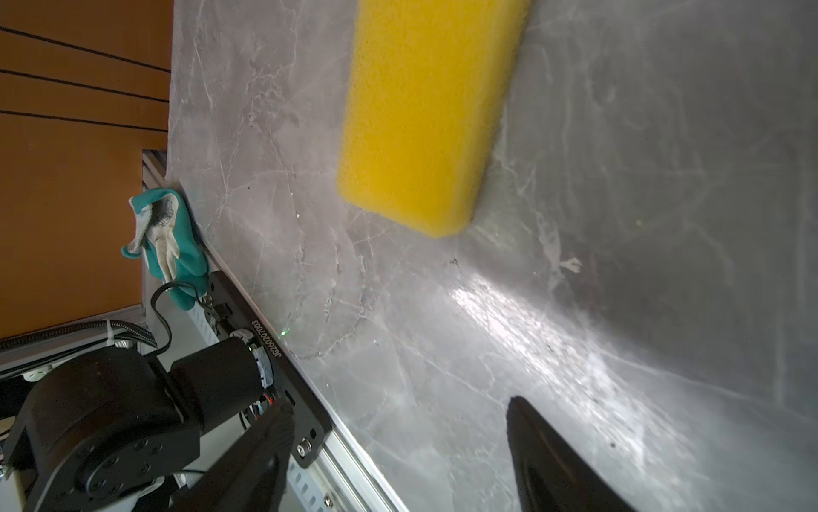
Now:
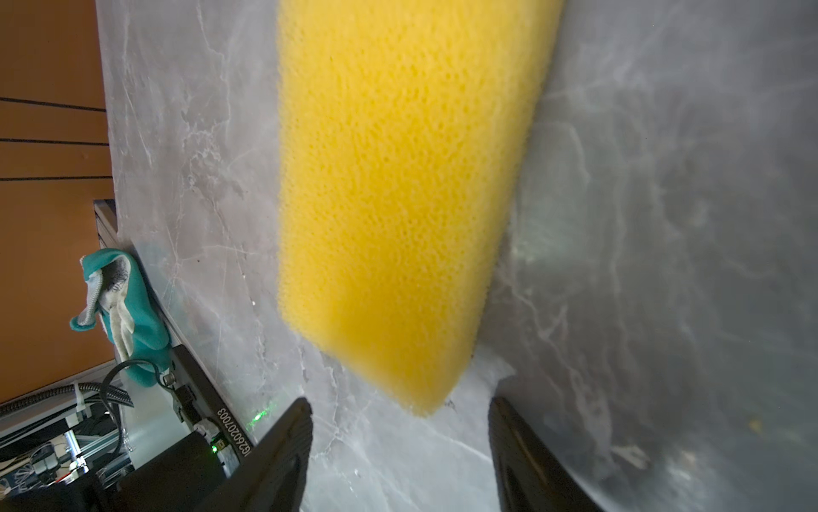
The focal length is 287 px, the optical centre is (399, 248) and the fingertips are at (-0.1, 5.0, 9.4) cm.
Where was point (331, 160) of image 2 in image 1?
[389, 66]
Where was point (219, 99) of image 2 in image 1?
[287, 47]
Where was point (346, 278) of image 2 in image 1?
[391, 150]
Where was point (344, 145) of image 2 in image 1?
[399, 54]
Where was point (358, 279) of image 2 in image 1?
[400, 149]
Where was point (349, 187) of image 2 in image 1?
[400, 82]
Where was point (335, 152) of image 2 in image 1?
[393, 60]
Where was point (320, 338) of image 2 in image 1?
[367, 201]
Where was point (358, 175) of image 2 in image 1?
[406, 73]
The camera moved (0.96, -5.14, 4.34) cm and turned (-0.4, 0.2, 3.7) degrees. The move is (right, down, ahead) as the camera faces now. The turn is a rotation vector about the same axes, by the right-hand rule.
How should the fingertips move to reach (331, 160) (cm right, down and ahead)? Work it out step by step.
Match in image 1: (389, 66)
Lens distortion: small, but non-square pixels can throw off triangulation
Depth ≈ 8.0 cm
Right of the camera ≈ -1.9 cm
Down from the camera ≈ -2.3 cm
From the fingertips = (right, down, depth) - fingertips = (-1.9, -2.3, 8.0) - (-0.1, 5.0, 9.4) = (-1.8, -7.3, -1.4) cm
If I closed now, would that point be between the fingertips? no
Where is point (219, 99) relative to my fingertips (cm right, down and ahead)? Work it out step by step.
Match in image 1: (287, 47)
Lens distortion: small
Without the rotation = (287, 47) rotated by (0.4, -0.2, -3.7) degrees = (272, 51)
Shift in x = 272 - 219 = 53 px
Pixels from centre = 272 - 399 = -127 px
Depth = (focal length · move right - pixels from centre · move ahead) / shift = (287 · 0.96 - (-127) · 4.34) / 53 = (275.52 - (-551.18)) / 53 = 826.7 / 53 = 15.6 cm
Right of the camera ≈ -9.8 cm
Down from the camera ≈ -7.6 cm
From the fingertips = (right, down, depth) - fingertips = (-9.8, -7.6, 15.6) - (-0.1, 5.0, 9.4) = (-9.7, -12.6, 6.2) cm
If I closed now, would that point be between the fingertips? no
